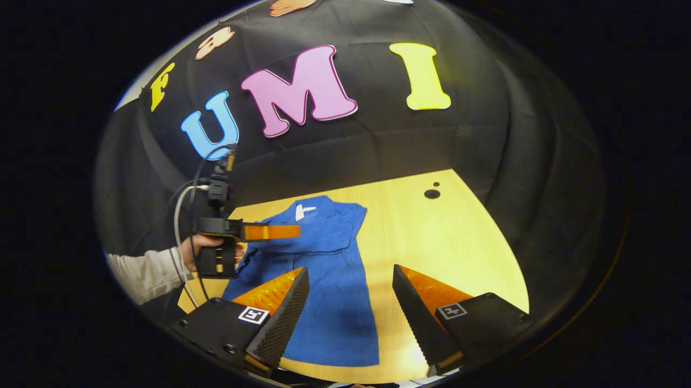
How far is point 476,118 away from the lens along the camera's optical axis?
45.9 cm

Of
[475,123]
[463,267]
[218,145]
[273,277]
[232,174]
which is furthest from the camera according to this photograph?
[232,174]

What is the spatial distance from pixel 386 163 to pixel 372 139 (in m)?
0.12

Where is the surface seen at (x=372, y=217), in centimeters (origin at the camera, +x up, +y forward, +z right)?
(-6.8, 53.7, 7.9)

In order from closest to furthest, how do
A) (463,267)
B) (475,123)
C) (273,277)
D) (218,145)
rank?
(463,267)
(273,277)
(475,123)
(218,145)

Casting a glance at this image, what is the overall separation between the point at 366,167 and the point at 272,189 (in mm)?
439

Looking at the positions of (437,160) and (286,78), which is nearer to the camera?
(286,78)

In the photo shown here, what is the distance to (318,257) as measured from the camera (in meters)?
0.43

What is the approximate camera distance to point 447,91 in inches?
16.01

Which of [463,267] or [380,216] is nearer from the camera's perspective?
[463,267]

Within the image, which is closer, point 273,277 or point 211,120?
point 273,277

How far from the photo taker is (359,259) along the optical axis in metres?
0.39

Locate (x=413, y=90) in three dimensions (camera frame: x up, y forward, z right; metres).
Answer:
(0.397, 0.425, 0.213)

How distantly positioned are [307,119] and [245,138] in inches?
10.96

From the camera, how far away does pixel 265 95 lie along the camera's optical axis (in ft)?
1.47

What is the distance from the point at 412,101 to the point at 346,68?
9.68 inches

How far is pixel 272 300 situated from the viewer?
8.5 cm

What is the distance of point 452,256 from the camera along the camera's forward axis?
13.17 inches

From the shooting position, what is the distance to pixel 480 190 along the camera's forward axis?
0.70 m

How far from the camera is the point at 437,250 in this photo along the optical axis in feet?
1.19

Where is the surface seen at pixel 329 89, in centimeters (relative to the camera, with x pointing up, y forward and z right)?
(39.2, 44.2, -5.7)

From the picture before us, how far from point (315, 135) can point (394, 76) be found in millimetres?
361

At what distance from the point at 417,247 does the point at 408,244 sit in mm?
26
